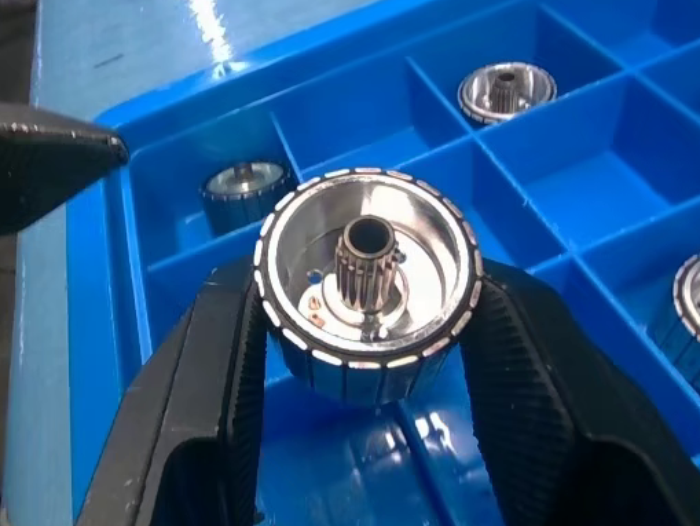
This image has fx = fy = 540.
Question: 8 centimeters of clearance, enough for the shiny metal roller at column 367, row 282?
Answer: yes

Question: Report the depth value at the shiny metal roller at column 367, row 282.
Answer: about 8.3 centimeters

